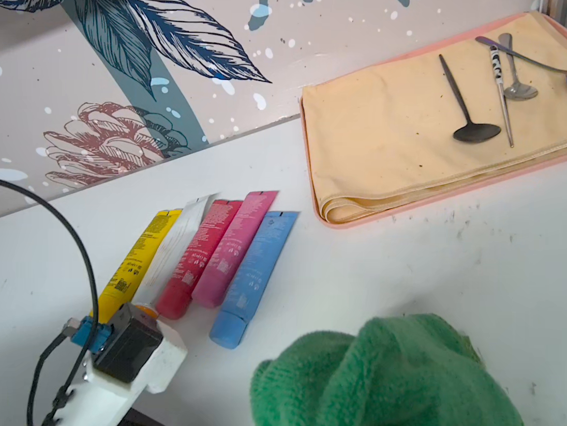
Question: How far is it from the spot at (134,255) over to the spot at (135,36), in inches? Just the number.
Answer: 11.4

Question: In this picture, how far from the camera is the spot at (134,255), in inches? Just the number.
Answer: 17.8

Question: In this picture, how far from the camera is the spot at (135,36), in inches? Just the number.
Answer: 19.6

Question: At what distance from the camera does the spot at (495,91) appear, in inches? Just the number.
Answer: 15.5

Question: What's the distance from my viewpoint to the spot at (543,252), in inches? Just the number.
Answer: 11.3

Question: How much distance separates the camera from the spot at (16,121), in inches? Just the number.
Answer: 22.9

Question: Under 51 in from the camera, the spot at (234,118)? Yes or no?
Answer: yes

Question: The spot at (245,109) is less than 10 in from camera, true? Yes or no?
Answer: no

